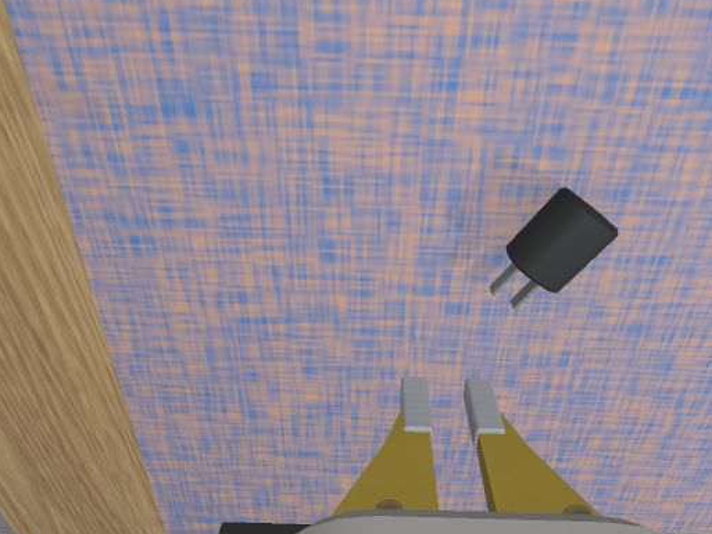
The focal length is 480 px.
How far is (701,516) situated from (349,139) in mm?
325

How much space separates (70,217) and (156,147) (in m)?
0.056

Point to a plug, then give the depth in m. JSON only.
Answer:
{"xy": [555, 244], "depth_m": 0.186}

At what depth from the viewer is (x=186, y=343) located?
251 mm

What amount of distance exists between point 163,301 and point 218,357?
0.041 meters

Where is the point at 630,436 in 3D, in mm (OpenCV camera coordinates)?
(157, 96, 269)

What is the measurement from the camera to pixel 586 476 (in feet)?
0.940

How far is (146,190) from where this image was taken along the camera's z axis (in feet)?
0.690

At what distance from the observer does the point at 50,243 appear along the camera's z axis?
0.227 metres

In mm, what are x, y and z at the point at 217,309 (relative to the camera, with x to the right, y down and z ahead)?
(-69, 21, 239)

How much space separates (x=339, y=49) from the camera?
178 mm

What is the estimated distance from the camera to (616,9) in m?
0.167

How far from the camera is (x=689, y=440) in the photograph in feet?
0.880

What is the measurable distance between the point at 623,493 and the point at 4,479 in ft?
1.271

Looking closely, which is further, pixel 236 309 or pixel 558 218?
pixel 236 309

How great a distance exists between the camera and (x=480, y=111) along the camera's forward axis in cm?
18.6
